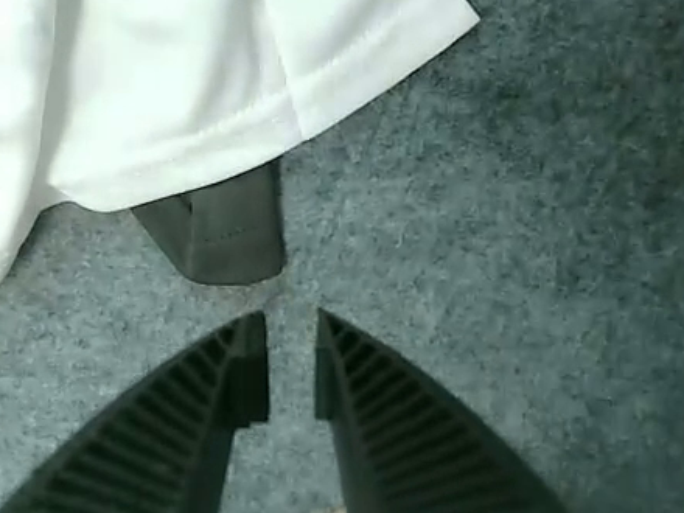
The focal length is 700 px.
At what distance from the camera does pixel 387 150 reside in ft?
0.74

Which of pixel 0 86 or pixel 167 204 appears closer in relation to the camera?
pixel 0 86

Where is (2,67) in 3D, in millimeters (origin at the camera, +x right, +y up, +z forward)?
(-90, 50, 180)

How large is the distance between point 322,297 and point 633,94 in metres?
0.12

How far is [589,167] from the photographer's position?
229 millimetres

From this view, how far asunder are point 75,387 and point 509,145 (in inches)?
6.72

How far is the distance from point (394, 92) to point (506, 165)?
0.142 feet

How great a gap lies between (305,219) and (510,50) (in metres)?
0.08

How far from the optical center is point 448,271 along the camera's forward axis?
0.24 metres

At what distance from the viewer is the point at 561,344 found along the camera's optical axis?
24.3cm

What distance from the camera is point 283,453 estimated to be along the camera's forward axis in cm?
25.2

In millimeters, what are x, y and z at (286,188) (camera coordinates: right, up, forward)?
(-18, 22, 230)

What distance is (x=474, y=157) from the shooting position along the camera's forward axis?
0.23 meters

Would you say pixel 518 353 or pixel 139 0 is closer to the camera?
pixel 139 0

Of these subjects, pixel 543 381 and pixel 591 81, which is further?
pixel 543 381

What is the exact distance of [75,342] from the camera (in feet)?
0.80

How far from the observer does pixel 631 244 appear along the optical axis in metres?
0.24

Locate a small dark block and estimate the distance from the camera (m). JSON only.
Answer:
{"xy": [218, 232], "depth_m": 0.222}
